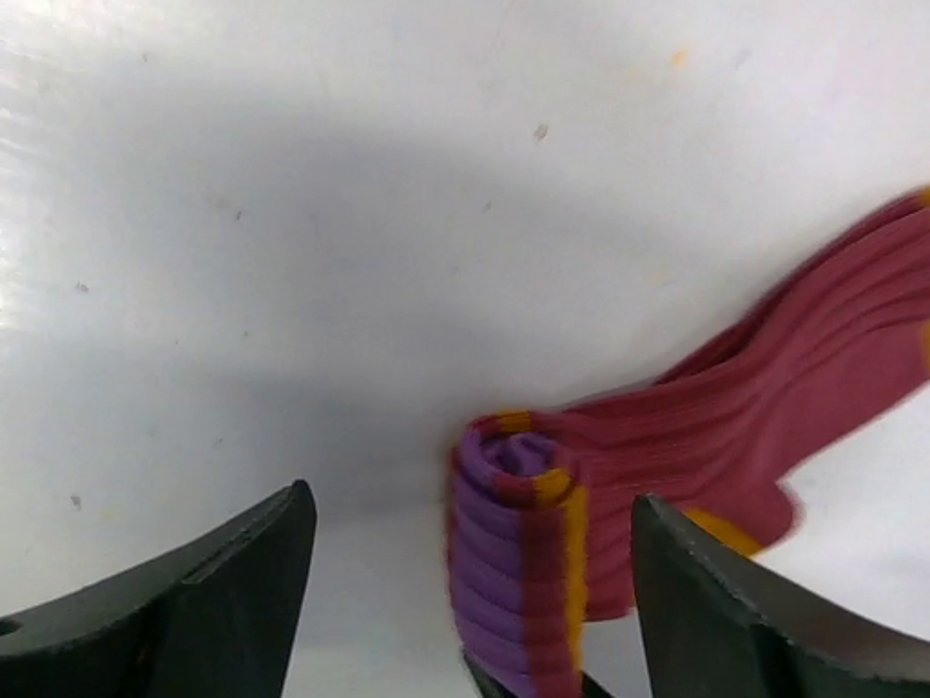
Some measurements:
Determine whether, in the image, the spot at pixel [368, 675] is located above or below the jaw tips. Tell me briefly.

The spot at pixel [368, 675] appears below the jaw tips in the image.

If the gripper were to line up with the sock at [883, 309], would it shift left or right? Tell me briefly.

The answer is right.

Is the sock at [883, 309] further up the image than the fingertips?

Yes.

